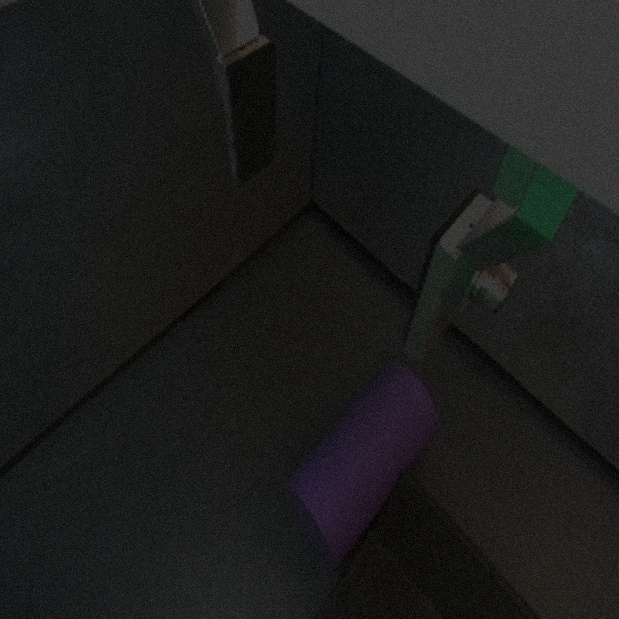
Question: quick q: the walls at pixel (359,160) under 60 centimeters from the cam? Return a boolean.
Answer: True

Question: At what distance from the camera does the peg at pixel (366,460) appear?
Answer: 24.0 centimeters from the camera.

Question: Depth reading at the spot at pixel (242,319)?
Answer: The depth is 34.8 centimeters.

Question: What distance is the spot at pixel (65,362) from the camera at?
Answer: 29.4 centimeters from the camera.

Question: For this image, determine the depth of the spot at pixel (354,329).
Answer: The spot at pixel (354,329) sits about 34.5 centimeters away.

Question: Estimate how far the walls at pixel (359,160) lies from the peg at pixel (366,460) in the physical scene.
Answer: The distance is about 23.1 centimeters.

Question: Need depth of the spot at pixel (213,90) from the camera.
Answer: About 34.8 centimeters from the camera.

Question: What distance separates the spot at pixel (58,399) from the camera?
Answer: The spot at pixel (58,399) sits about 29.1 centimeters away.

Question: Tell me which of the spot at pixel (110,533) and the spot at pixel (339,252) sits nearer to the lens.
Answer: The closer one is the spot at pixel (110,533).

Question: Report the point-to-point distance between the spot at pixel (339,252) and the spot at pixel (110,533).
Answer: Close to 26.2 centimeters.

